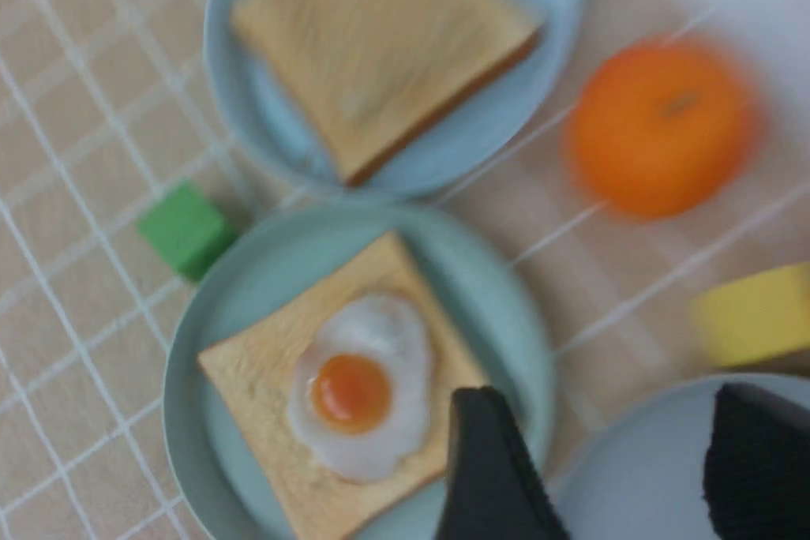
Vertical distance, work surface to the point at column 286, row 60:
31 millimetres.
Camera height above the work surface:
364 millimetres.
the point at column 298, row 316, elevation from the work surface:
17 millimetres.
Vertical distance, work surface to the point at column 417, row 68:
28 millimetres.
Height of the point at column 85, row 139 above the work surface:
0 millimetres.
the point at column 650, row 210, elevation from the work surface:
30 millimetres.
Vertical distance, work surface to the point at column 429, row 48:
30 millimetres.
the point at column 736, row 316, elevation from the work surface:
30 millimetres.
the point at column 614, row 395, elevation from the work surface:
0 millimetres.
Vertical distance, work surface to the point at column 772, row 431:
255 millimetres.
